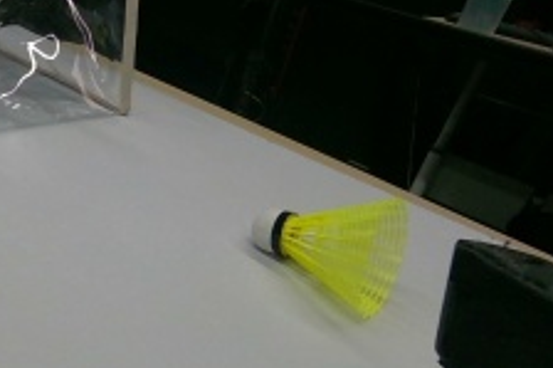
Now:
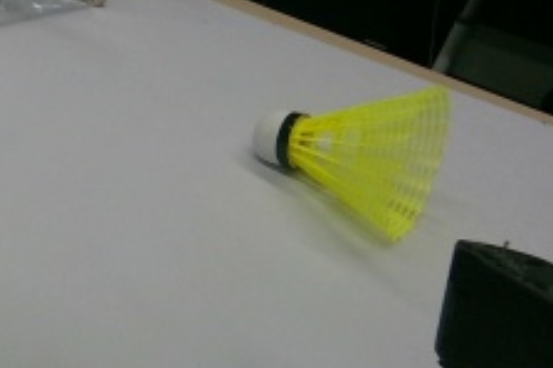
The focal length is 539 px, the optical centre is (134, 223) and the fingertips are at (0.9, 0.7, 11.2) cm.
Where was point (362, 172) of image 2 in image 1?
[339, 261]
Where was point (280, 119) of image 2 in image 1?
[274, 216]
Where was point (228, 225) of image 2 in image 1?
[231, 296]
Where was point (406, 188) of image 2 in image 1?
[375, 278]
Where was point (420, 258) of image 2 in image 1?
[388, 333]
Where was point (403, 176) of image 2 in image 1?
[373, 267]
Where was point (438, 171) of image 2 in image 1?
[400, 266]
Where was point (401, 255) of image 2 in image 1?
[372, 330]
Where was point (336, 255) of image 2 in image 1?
[319, 326]
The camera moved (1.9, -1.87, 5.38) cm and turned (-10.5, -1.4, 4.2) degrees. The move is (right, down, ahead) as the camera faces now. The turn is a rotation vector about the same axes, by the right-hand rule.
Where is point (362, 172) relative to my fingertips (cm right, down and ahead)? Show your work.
Match in image 1: (339, 261)
Lens distortion: small
With the camera's turn undone = (339, 261) rotated by (10.5, 1.4, -4.2) degrees = (354, 146)
Disparity in y = 146 - 172 = -26 px
Pixels from centre = 146 - 223 = -77 px
Depth = (focal length * move down - pixels from centre * move ahead) / disparity = (539 * (-1.87) - (-77) * 5.38) / (-26) = (-1007.93 - (-414.26)) / (-26) = -593.67 / (-26) = 22.8 cm
Right of the camera = (x - centre x) * depth / focal length = (362 - 134) * 22.8 / 539 = 9.6 cm
Down from the camera = (y - centre y) * depth / focal length = (172 - 223) * 22.8 / 539 = -2.2 cm
From the fingertips = (right, down, depth) - fingertips = (9.6, -2.2, 22.8) - (0.9, 0.7, 11.2) = (8.7, -2.9, 11.6) cm
Between the fingers? no
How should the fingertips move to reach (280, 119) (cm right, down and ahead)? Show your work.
Match in image 1: (274, 216)
Lens distortion: small
With the camera's turn undone = (274, 216) rotated by (10.5, 1.4, -4.2) degrees = (287, 104)
Disparity in y = 104 - 119 = -15 px
Pixels from centre = 104 - 223 = -119 px
Depth = (focal length * move down - pixels from centre * move ahead) / disparity = (539 * (-1.87) - (-119) * 5.38) / (-15) = (-1007.93 - (-640.22)) / (-15) = -367.71 / (-15) = 24.5 cm
Right of the camera = (x - centre x) * depth / focal length = (280 - 134) * 24.5 / 539 = 6.6 cm
Down from the camera = (y - centre y) * depth / focal length = (119 - 223) * 24.5 / 539 = -4.7 cm
From the fingertips = (right, down, depth) - fingertips = (6.6, -4.7, 24.5) - (0.9, 0.7, 11.2) = (5.7, -5.4, 13.3) cm
Between the fingers? no
